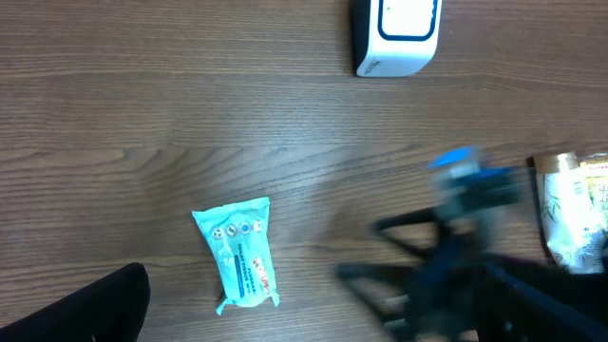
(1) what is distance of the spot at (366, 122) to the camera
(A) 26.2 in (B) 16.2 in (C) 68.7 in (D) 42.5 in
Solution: (B)
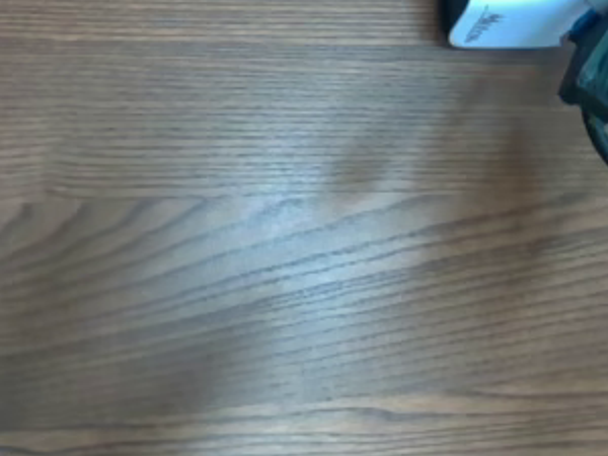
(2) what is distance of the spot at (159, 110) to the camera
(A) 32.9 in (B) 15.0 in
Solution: (B)
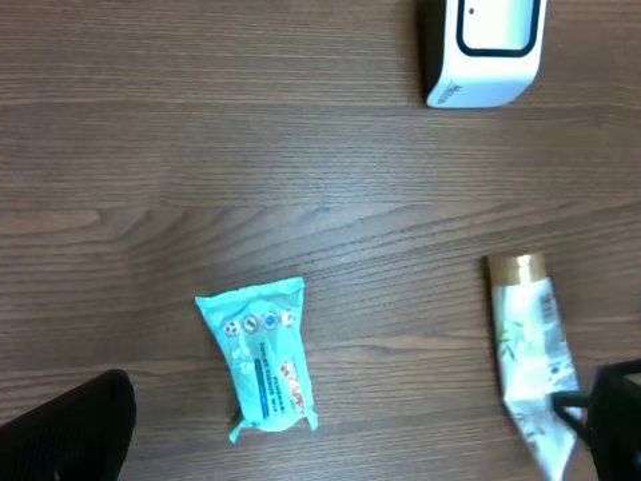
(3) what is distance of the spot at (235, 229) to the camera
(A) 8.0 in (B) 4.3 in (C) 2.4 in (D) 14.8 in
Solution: (D)
